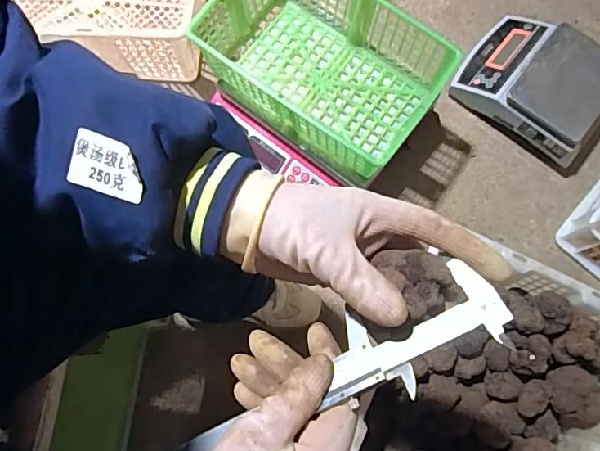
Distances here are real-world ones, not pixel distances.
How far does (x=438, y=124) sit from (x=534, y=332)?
411 millimetres

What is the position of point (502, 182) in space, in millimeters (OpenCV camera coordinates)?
(360, -73, 854)

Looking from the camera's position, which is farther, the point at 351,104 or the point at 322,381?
the point at 351,104

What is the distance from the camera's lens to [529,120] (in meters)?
0.805

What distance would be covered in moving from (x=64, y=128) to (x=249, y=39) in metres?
0.594

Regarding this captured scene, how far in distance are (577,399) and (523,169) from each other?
15.95 inches

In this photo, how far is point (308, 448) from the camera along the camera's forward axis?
0.846 feet

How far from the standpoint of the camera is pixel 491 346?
2.216 ft

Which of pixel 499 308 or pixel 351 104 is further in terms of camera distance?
pixel 351 104

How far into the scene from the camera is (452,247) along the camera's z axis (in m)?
0.286

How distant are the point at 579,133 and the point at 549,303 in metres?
0.315

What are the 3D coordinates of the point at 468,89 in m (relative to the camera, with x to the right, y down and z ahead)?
(0.296, -0.235, 0.854)

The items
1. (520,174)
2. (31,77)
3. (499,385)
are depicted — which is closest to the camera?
(31,77)

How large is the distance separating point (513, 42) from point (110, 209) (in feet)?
2.733

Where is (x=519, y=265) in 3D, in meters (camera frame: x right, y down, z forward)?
(0.300, 0.056, 0.648)

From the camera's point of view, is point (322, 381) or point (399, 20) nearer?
point (322, 381)

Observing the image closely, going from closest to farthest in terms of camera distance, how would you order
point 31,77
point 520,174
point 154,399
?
point 31,77, point 154,399, point 520,174

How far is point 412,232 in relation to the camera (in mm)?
291

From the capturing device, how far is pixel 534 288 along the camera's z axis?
2.324ft

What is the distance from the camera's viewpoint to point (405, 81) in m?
0.779

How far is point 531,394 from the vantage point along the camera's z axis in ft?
2.113

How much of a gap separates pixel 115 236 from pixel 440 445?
61.1 centimetres

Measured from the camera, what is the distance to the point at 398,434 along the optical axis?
2.334 ft
